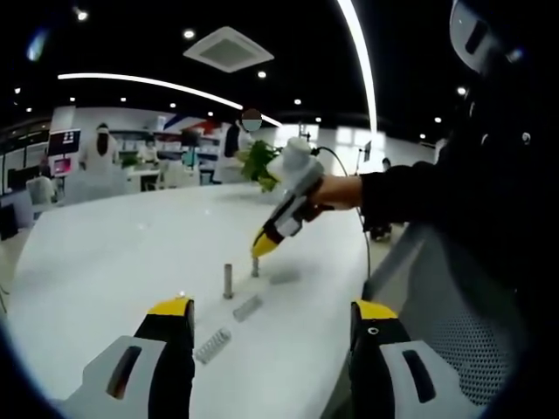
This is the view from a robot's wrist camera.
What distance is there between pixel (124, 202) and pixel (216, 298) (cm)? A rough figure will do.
about 84 cm

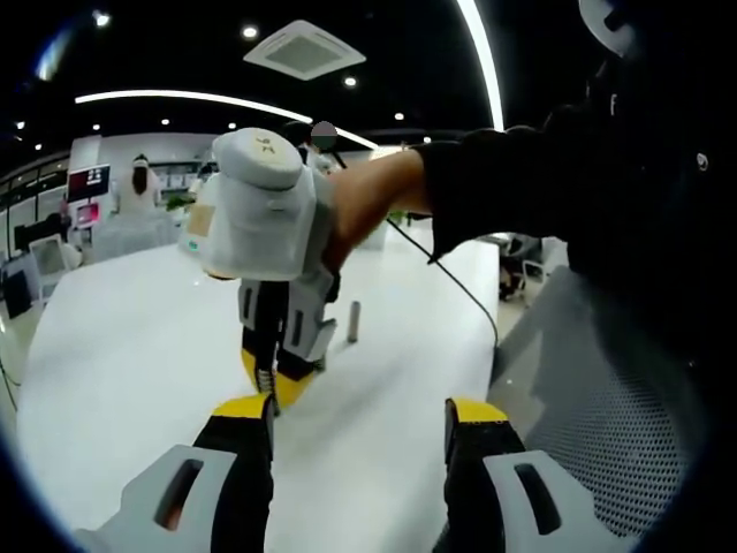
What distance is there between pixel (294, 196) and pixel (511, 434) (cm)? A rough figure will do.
about 14 cm

